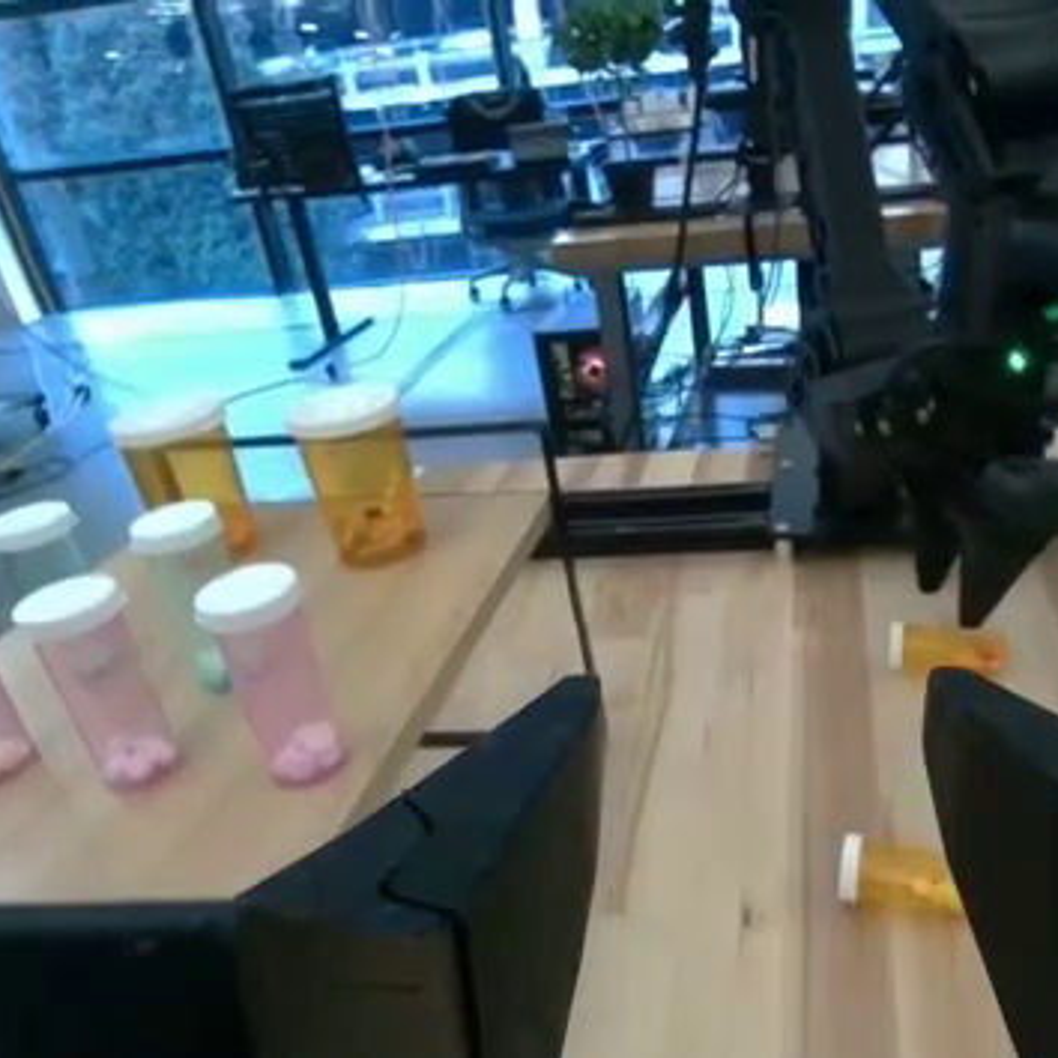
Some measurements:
To check whether a tray fits between them, you run a ruler from the small orange bottle @ (892, 877) toward the pink translucent pill bottle @ (70, 614). Which way in the picture does it point, right or left?
[a] right
[b] left
b

The arm nudges the pink translucent pill bottle @ (70, 614) directly toward the small orange bottle @ (892, 877). In which image direction does the pink translucent pill bottle @ (70, 614) move, right or left?
[a] right
[b] left
a

First claim: the small orange bottle @ (892, 877) is not nearer the camera than the pink translucent pill bottle @ (70, 614). Second claim: the pink translucent pill bottle @ (70, 614) is not nearer the camera than the small orange bottle @ (892, 877). Which is accurate, the second claim or the first claim?
[a] the second claim
[b] the first claim
b

